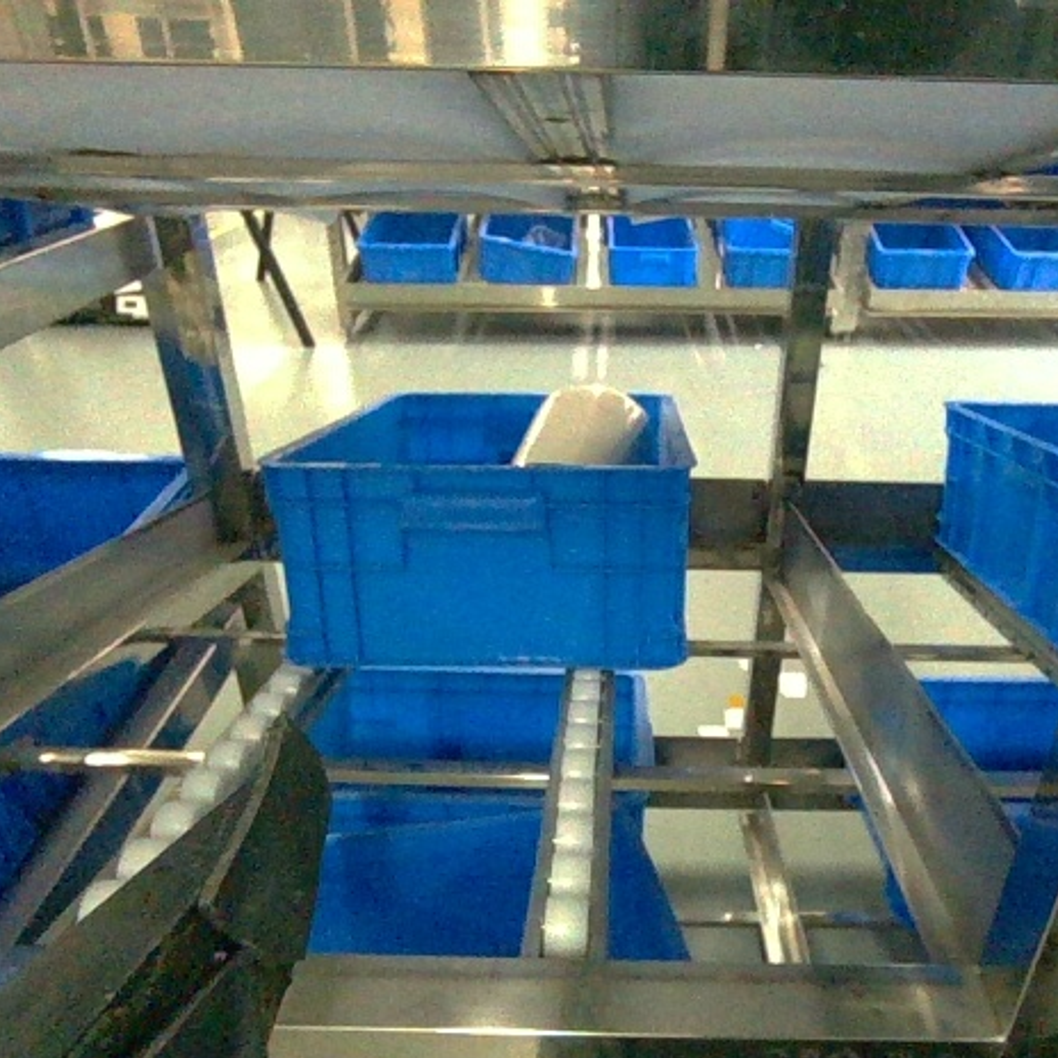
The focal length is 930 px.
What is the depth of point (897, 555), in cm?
108.7
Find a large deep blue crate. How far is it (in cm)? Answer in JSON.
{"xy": [429, 552], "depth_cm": 67.9}
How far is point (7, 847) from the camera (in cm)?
81.1
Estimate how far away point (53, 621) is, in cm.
76.7
